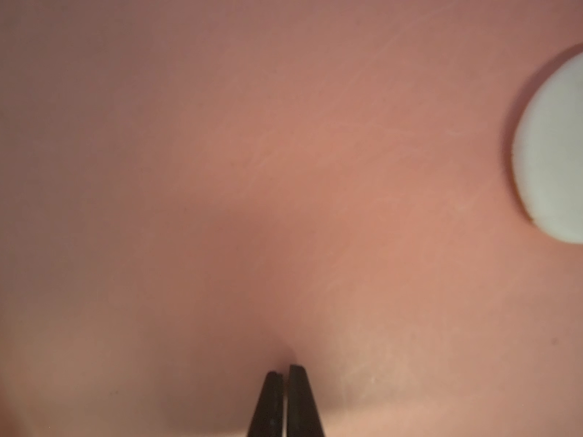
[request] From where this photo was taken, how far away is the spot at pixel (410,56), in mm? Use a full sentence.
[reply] Relative to the camera, the spot at pixel (410,56) sits at a depth of 90mm.
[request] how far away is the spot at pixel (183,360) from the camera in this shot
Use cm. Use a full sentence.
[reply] In camera coordinates, the spot at pixel (183,360) has a depth of 9.0cm.
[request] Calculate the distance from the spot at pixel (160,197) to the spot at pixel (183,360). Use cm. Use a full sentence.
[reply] The 3D distance between the spot at pixel (160,197) and the spot at pixel (183,360) comes to 5.9cm.
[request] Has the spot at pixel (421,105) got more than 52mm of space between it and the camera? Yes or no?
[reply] yes
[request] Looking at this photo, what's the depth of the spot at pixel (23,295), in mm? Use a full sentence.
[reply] The camera sees the spot at pixel (23,295) at a depth of 81mm.
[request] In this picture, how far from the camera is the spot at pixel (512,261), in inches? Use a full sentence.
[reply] The estimated depth of the spot at pixel (512,261) from the camera is 4.0in.
